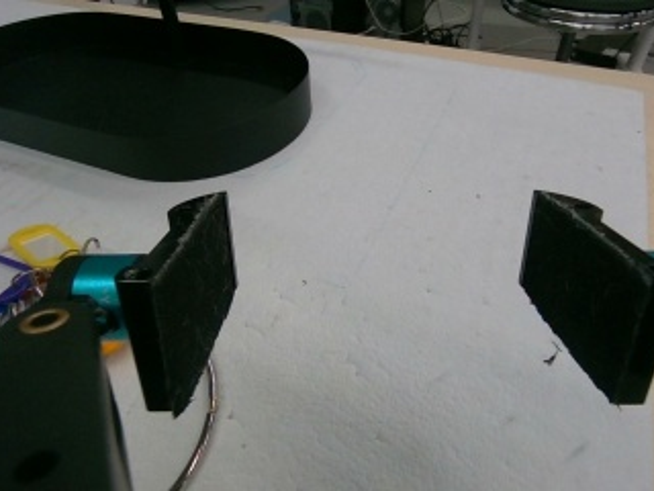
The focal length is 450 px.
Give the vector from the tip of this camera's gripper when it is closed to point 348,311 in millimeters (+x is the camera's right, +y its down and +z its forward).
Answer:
(-4, 22, 76)

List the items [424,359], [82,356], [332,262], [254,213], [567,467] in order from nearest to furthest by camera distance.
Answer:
[82,356] < [567,467] < [424,359] < [332,262] < [254,213]

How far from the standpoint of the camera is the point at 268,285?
0.659 ft

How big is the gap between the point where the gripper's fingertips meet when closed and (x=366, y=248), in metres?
0.10

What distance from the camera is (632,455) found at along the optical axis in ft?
0.46

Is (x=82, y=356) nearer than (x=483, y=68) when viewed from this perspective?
Yes

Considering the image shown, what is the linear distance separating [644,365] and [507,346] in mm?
100

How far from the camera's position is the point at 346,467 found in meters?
0.14

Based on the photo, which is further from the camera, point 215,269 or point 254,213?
point 254,213

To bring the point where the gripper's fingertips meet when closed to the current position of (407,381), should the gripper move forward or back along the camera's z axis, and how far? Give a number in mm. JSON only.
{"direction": "forward", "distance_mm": 52}

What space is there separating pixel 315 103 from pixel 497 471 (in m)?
0.26

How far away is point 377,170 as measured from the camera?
0.26 m

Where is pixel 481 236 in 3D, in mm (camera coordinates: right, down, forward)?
(76, -5, 215)

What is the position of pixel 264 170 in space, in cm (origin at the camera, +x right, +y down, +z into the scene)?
(-3.7, -4.4, 26.4)

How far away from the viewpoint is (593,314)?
0.08m

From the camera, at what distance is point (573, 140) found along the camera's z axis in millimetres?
269

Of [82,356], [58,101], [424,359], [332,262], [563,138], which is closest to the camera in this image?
[82,356]

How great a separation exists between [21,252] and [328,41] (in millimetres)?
304

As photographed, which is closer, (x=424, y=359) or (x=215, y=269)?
(x=215, y=269)

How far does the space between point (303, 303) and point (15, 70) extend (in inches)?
14.26

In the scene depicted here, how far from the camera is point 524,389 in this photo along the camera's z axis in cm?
15.8

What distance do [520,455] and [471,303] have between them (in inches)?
2.46

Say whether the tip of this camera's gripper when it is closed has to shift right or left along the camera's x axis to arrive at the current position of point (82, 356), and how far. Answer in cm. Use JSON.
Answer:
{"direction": "left", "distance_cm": 4.6}

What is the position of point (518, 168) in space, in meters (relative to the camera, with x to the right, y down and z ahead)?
(0.110, -0.044, 0.251)

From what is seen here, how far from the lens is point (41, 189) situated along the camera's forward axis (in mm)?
264

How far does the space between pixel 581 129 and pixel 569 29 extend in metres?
0.72

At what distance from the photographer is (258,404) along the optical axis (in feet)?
0.53
